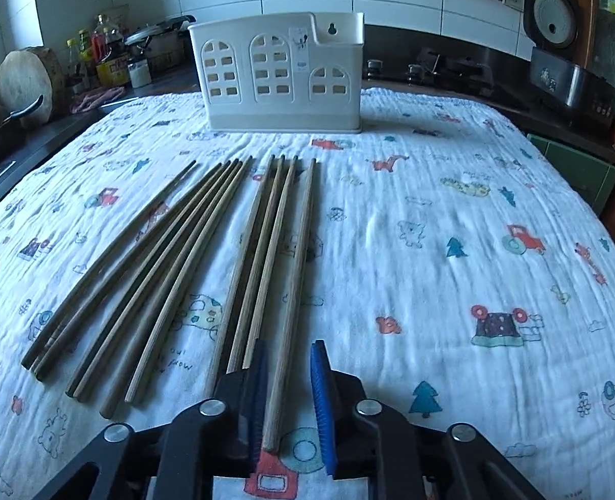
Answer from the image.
[INFO] further back: the surface at (161, 84) or the surface at (61, 196): the surface at (161, 84)
[INFO] the surface at (203, 492) compared to the caddy at (282, 72), nearer: the surface at (203, 492)
[INFO] the surface at (86, 126) observed depth: 0.657m
[INFO] the surface at (222, 212) z distance from camera: 0.226m
